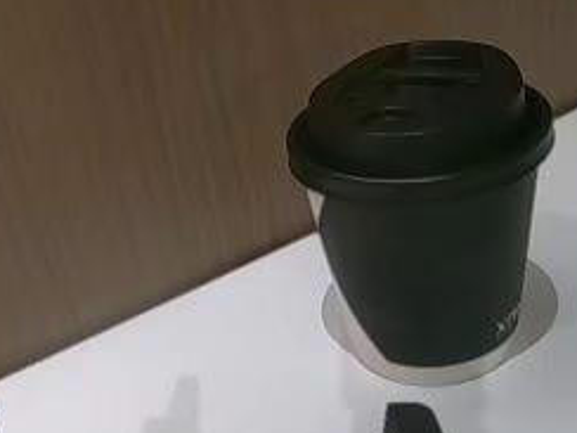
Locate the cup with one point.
(424, 204)

